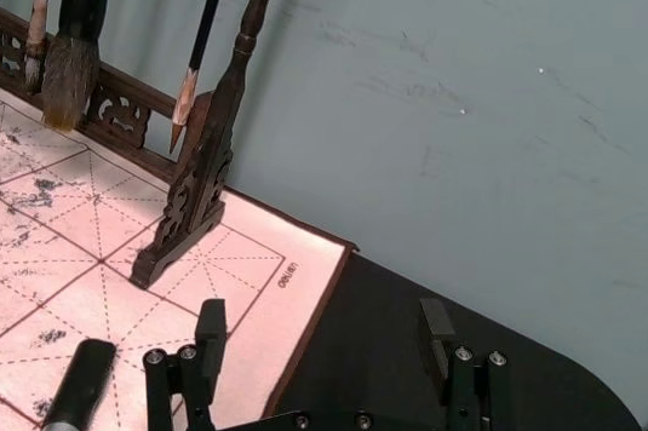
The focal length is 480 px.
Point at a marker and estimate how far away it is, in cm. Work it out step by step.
Location: (80, 390)
Edges: (57, 391), (94, 408)
Apparent size = sqrt((94 - 57)^2 + (408 - 391)^2) = 41 px
Real size ≈ 1.9 cm
Distance from the camera = focal length * real size / apparent size = 480 * 1.9 / 41 = 22.2 cm
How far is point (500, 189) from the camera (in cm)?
40.5
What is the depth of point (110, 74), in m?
0.32
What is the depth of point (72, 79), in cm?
30.5
